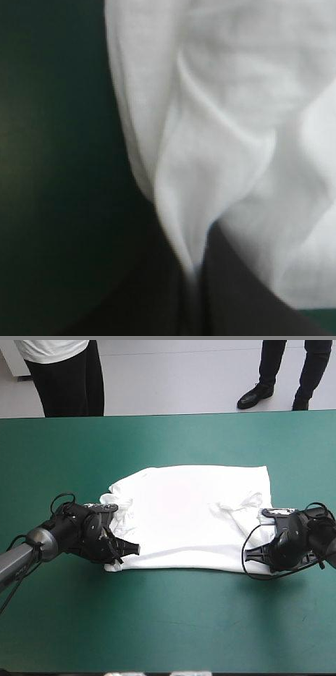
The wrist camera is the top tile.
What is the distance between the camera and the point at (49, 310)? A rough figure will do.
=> About 12 centimetres.
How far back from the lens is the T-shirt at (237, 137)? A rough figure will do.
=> About 11 centimetres.
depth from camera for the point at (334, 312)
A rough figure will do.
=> About 12 centimetres.
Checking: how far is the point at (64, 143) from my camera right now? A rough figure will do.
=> About 11 centimetres.
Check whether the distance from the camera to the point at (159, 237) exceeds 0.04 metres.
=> Yes.
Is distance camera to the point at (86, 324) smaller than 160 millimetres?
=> Yes.
